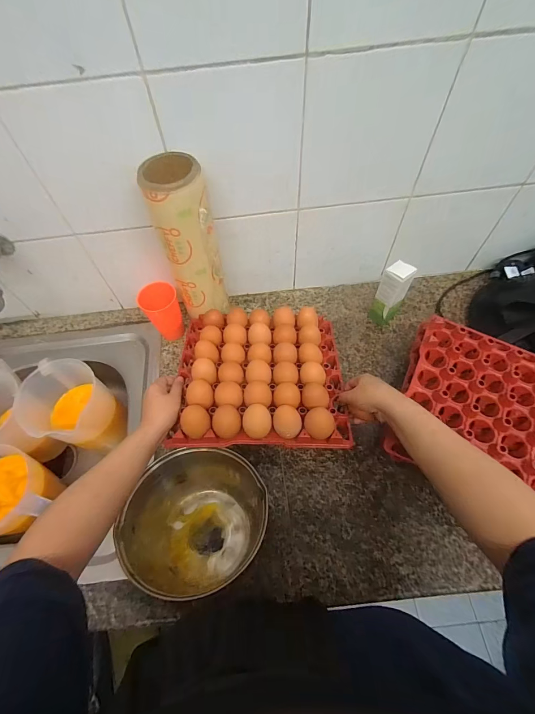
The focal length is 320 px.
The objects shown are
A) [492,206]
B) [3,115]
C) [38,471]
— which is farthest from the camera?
[492,206]

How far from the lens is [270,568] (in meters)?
0.464

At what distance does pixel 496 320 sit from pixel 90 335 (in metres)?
0.881

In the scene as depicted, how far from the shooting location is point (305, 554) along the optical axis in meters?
0.475

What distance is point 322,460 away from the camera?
55.3 cm

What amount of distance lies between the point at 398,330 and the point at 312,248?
0.252 m

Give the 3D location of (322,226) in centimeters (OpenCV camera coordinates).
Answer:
(10.4, -24.5, 63.3)

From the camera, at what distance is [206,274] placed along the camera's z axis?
1.914 feet

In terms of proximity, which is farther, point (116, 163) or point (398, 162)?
point (398, 162)

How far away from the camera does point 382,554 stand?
1.550 feet

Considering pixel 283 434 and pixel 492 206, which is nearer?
pixel 283 434

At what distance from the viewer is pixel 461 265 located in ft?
2.534

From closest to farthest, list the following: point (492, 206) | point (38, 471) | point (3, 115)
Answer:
point (3, 115) → point (38, 471) → point (492, 206)

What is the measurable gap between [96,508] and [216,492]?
21.4 cm

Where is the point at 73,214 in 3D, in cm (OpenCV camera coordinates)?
(-33.8, -24.3, 56.5)

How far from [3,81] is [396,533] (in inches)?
32.43

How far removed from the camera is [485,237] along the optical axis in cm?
71.1

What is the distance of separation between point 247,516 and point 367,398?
0.265m

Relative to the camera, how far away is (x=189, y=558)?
0.453 meters

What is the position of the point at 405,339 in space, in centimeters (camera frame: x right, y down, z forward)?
(28.7, -3.2, 67.6)

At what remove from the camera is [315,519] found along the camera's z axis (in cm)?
50.0

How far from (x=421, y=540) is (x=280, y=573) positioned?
22.7 cm

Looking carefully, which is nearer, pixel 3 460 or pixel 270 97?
pixel 270 97
